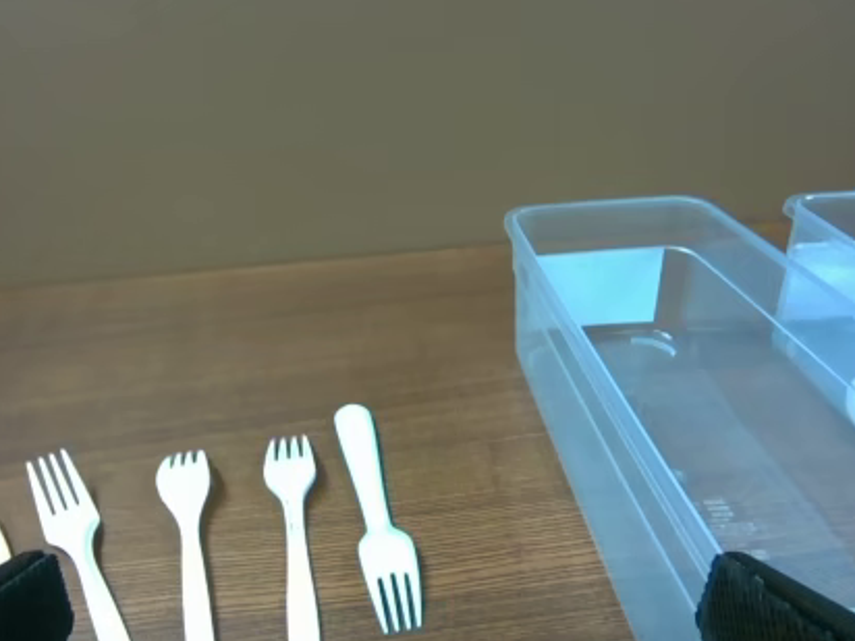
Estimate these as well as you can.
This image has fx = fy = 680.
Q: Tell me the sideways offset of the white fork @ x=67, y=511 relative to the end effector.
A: left: 17.1 cm
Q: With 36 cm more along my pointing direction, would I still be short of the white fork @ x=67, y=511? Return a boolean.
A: false
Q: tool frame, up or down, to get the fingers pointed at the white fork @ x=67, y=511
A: down
